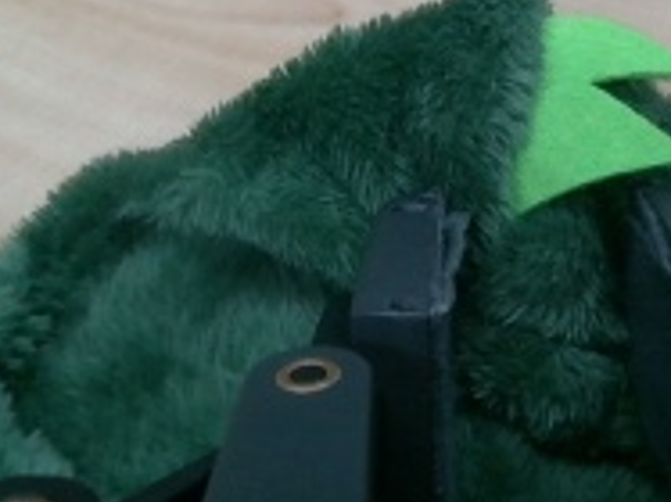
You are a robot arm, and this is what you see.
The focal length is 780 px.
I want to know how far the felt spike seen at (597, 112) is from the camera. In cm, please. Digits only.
9.4
